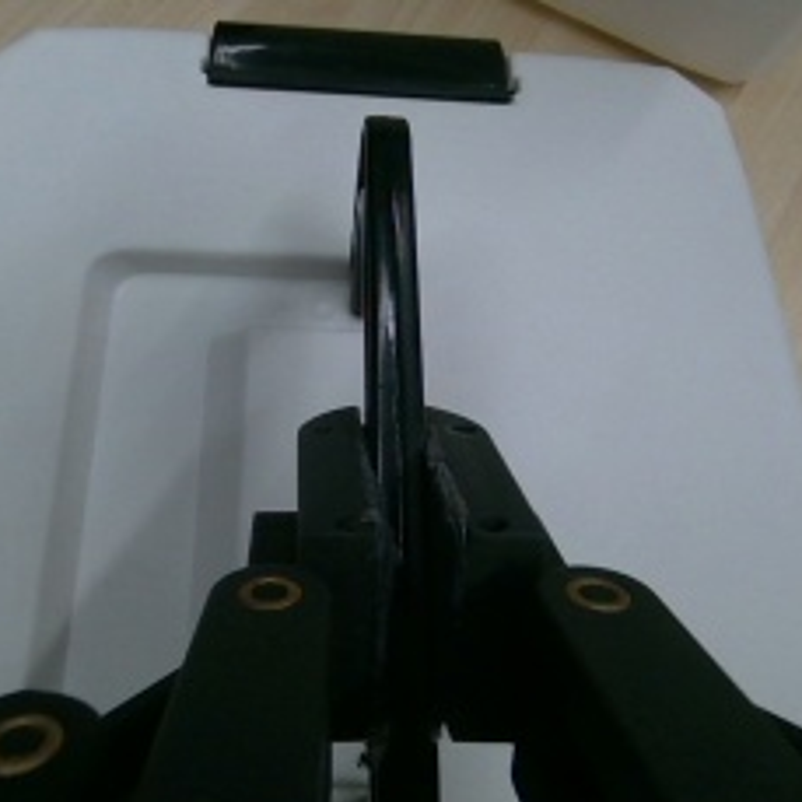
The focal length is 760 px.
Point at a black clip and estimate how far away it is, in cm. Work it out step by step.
Pixel: (358, 61)
Opposite edges: (208, 53), (509, 72)
Size in the image = √((509 − 208)² + (72 − 53)²) = 302 px
Actual size ≈ 6.7 cm
Distance = focal length × actual size ÷ size in the image = 760 × 6.7 ÷ 302 = 16.9 cm
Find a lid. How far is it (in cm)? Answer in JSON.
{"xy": [646, 351], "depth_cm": 16.0}
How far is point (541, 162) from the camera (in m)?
0.169
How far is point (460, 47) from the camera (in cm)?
17.0
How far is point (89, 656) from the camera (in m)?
0.141
